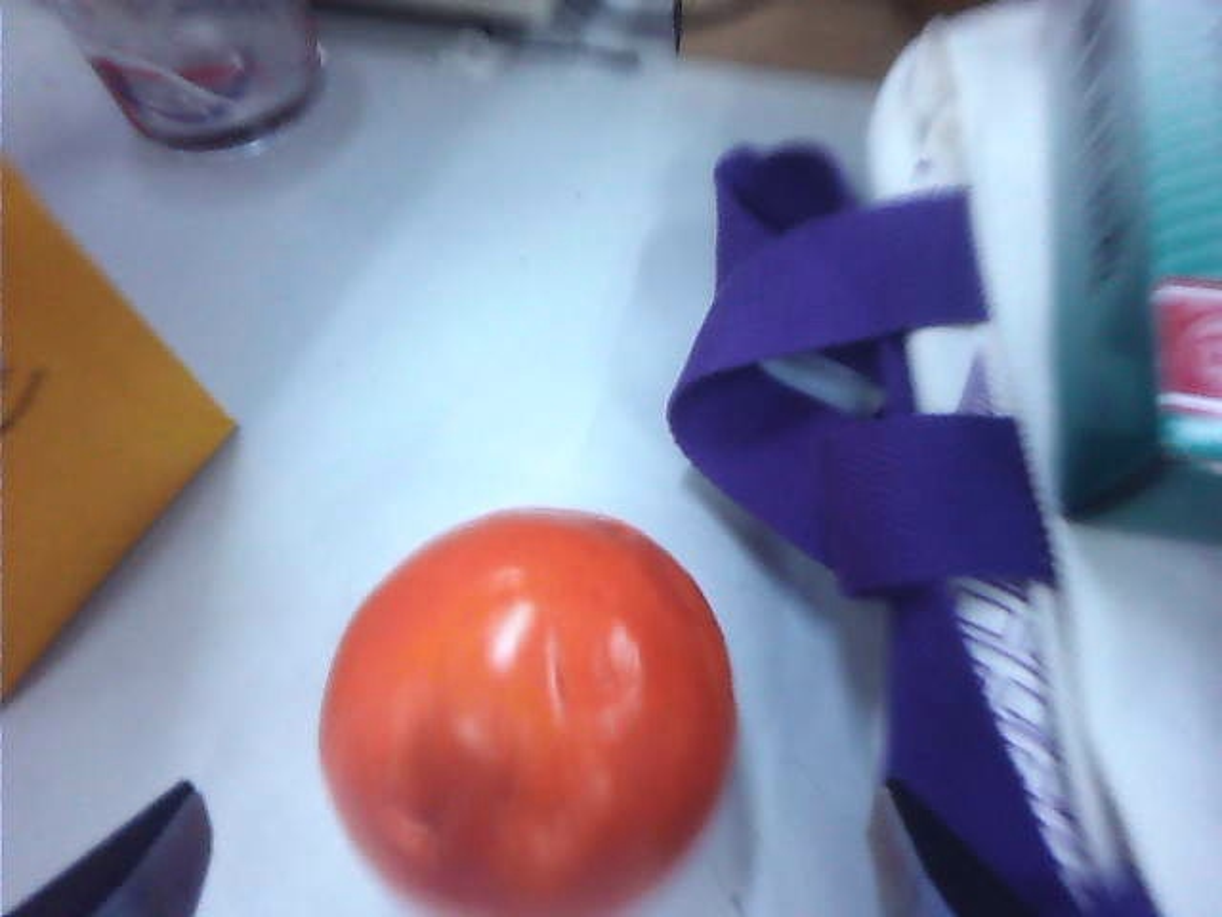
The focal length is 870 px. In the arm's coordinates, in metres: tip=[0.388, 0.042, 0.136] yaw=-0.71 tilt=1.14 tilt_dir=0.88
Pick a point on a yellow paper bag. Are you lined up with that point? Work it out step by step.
Yellow paper bag: at (111, 425)
Spot straight below the gripper: (580, 867)
Error right in the picture ≈ -0.117 m
Error up in the picture ≈ 0.096 m
Picture right, in the arm's axes = (cos(yaw), sin(yaw)) = (cos(-0.71), sin(-0.71)) = (0.758, -0.652)
Picture up, in the arm's axes = (-sin(yaw), cos(yaw)) = (0.652, 0.758)
Move = error right · picture right + error up · picture up = -0.117 · (0.758, -0.652) + 0.096 · (0.652, 0.758) = (-0.026, 0.149) m
Goal = tip + move = (0.388, 0.042) + (-0.026, 0.149) = (0.362, 0.191) m
Length of the move = √((-0.026)² + 0.149²) = 0.151 m
Lined up (within 0.02 m)? 0.151 ≥ 0.02, so no
